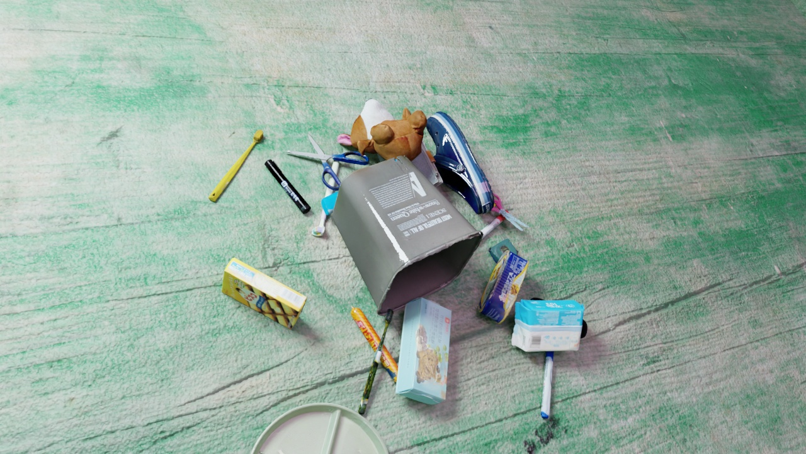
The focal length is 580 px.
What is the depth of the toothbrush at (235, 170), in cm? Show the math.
Opposite edges: (262, 131), (210, 201)
Actual size parallel to the image plane ~ 16.9 cm
Apparent size = sqrt((262 - 210)**2 + (201 - 131)**2) = 87 px
Distance from the camera = focal length * actual size / apparent size = 580 * 16.9 / 87 = 112.7 cm
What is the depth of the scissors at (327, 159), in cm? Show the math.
Opposite edges: (288, 151), (335, 191)
Actual size parallel to the image plane ~ 12.5 cm
Apparent size = sqrt((335 - 288)**2 + (191 - 151)**2) = 62 px
Distance from the camera = focal length * actual size / apparent size = 580 * 12.5 / 62 = 116.9 cm
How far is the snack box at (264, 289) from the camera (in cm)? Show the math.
Opposite edges: (224, 272), (300, 313)
Actual size parallel to the image plane ~ 14.5 cm
Apparent size = sqrt((300 - 224)**2 + (313 - 272)**2) = 86 px
Distance from the camera = focal length * actual size / apparent size = 580 * 14.5 / 86 = 97.8 cm
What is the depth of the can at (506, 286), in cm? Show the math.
Opposite edges: (518, 255), (490, 318)
Actual size parallel to the image plane ~ 13.7 cm
Apparent size = sqrt((518 - 490)**2 + (318 - 255)**2) = 69 px
Distance from the camera = focal length * actual size / apparent size = 580 * 13.7 / 69 = 115.2 cm
